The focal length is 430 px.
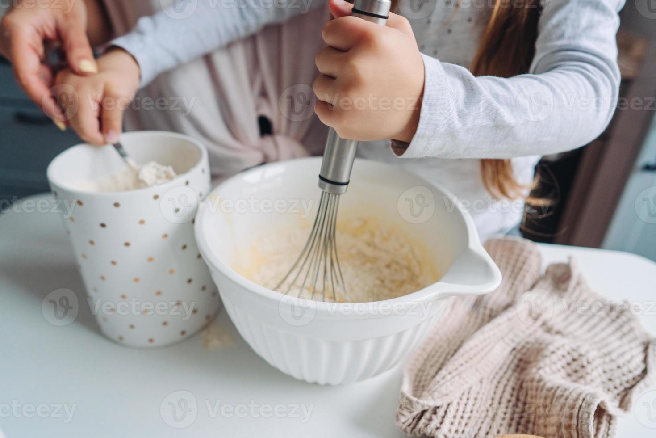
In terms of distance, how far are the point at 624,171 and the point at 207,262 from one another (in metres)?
0.94

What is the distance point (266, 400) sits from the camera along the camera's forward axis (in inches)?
14.7

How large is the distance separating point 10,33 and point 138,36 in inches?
4.8

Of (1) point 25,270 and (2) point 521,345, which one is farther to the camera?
(1) point 25,270

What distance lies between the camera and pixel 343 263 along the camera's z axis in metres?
0.47

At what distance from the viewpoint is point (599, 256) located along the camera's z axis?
548mm

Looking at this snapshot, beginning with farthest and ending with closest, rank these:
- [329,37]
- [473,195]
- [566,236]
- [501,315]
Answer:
[566,236] > [473,195] > [501,315] > [329,37]

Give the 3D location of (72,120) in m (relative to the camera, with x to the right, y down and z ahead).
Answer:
(-0.25, -0.09, 0.42)

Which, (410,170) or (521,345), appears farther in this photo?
(410,170)

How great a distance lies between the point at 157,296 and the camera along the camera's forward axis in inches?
15.6

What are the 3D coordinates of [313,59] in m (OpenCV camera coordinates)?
(-0.02, -0.21, 0.58)

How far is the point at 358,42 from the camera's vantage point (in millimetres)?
291

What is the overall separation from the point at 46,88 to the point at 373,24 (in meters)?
0.35

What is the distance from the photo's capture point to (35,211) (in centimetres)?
58

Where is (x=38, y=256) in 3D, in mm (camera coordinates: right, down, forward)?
(-337, 44, 505)

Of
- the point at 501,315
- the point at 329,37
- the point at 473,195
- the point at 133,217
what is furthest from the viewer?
the point at 473,195

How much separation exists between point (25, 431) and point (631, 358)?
51 centimetres

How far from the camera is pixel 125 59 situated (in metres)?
0.48

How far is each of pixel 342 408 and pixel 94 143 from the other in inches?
13.3

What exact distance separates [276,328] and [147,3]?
0.46 m

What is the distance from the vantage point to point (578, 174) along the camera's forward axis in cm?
99

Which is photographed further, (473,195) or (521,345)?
(473,195)

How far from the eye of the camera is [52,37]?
481 mm
